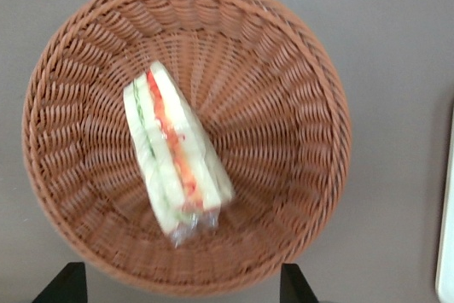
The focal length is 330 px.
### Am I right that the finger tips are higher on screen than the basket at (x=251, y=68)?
no

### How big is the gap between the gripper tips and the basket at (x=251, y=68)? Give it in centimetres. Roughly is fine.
21 cm

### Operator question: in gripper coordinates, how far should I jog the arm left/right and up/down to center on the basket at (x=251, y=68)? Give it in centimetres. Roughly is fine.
5 cm right; 11 cm up

